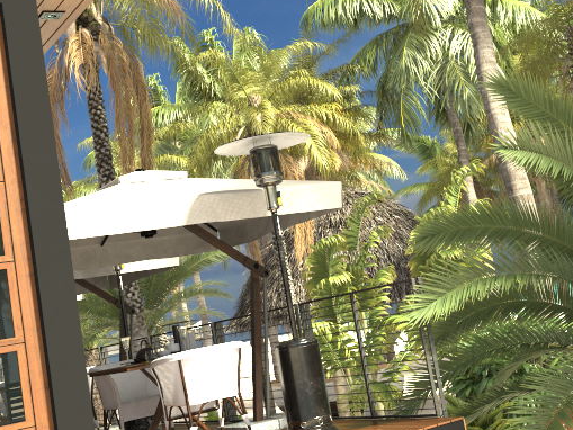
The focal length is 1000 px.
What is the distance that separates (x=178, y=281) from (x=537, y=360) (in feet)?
33.8

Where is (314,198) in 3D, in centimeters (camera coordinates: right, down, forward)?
(22, -13, 789)

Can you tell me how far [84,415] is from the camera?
5.67 meters

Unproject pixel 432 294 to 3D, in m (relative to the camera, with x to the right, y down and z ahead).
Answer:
(1.05, 0.57, 7.17)

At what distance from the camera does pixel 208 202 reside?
745 centimetres

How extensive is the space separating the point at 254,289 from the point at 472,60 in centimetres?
2302

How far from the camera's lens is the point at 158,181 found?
8.18m

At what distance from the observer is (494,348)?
7771 mm

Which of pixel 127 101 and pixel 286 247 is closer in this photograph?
pixel 127 101

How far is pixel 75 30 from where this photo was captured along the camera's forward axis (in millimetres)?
22517

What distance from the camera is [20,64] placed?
5835mm

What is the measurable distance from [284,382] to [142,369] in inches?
60.1

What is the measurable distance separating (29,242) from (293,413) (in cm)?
222

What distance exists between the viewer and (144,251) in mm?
9708

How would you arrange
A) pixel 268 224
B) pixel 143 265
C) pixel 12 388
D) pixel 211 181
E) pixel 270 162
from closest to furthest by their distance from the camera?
pixel 12 388
pixel 270 162
pixel 211 181
pixel 268 224
pixel 143 265

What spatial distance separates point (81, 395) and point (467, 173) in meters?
12.1

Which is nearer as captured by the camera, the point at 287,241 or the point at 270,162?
the point at 270,162

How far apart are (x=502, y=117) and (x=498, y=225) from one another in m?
6.96

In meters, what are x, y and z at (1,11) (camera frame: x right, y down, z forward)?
(-1.63, -1.18, 5.87)

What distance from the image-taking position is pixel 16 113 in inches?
228

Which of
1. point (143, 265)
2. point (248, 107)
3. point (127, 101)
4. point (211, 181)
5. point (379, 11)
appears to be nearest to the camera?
point (211, 181)

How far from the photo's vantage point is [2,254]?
18.7 feet
